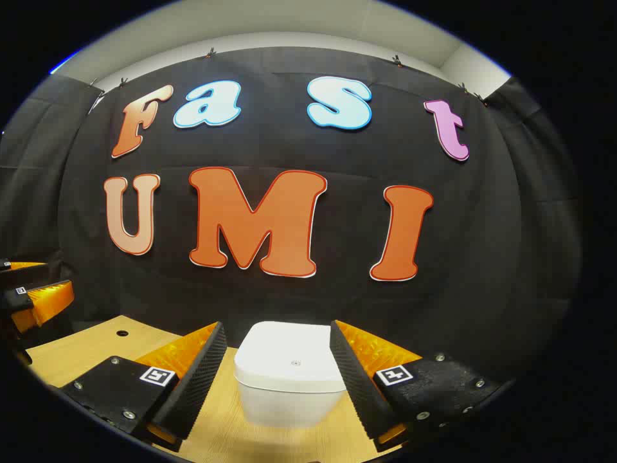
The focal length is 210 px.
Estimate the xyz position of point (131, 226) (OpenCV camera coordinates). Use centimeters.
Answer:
(-55.3, -2.3, 47.2)

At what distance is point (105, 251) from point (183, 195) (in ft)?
1.49

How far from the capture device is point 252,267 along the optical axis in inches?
19.74

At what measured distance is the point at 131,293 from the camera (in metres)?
0.50

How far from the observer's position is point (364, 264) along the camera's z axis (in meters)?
0.51

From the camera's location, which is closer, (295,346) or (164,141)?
(295,346)

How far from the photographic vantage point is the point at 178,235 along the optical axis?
0.48 metres

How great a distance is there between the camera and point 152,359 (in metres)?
0.06

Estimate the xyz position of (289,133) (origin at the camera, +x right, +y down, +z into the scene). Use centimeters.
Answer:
(-4.0, -29.0, 48.0)

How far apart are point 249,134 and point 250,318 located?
22.84 inches

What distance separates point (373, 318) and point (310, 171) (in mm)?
489

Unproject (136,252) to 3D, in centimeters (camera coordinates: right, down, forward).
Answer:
(-53.8, 7.3, 48.0)

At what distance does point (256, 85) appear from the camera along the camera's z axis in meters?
0.47

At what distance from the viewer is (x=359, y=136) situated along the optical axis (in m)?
0.49

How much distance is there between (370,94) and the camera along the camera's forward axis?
1.596ft

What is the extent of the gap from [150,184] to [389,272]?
736mm

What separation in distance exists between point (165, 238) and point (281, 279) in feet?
1.17

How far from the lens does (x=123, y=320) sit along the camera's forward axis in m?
0.52

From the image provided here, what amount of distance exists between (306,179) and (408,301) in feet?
1.58

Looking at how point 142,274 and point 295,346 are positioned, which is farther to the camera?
point 142,274
